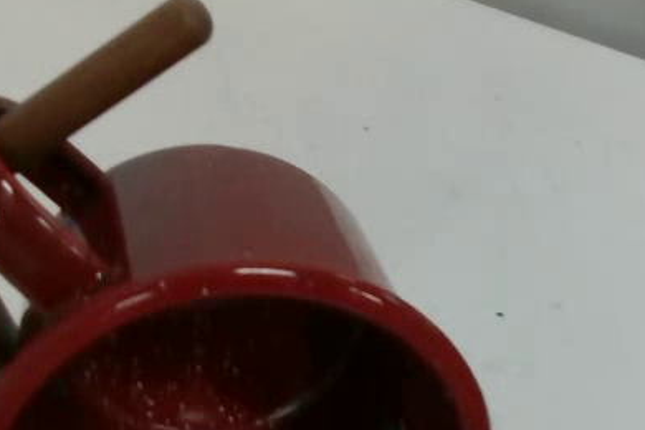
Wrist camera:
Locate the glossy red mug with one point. (224, 410)
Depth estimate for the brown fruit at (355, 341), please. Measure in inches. No brown fruit in view, so I can't say.
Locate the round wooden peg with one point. (100, 75)
